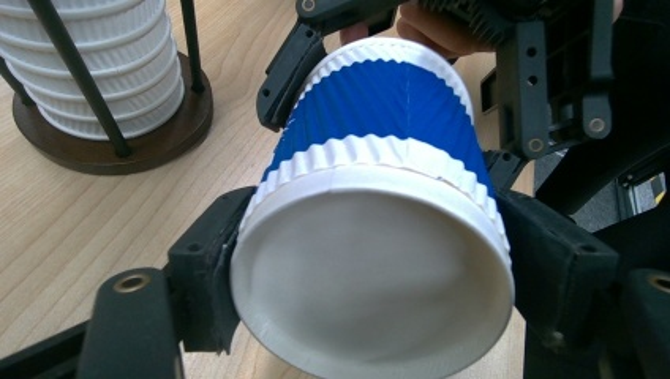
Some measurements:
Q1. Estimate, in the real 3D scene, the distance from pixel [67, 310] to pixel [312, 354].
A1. 14.2 cm.

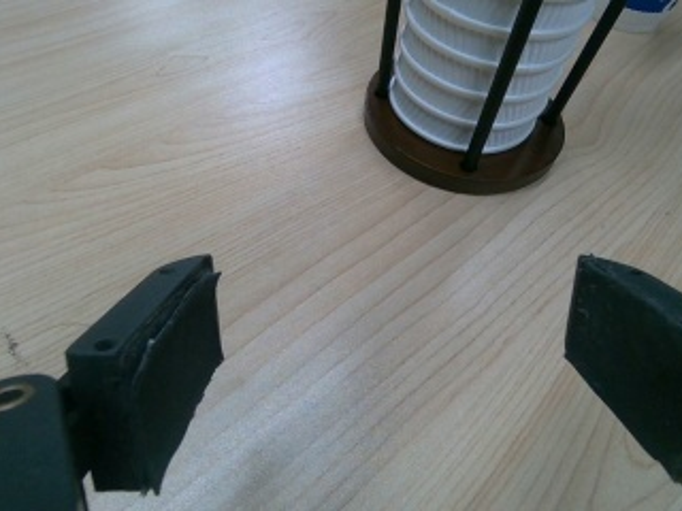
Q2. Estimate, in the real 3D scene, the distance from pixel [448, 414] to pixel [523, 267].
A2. 7.7 cm.

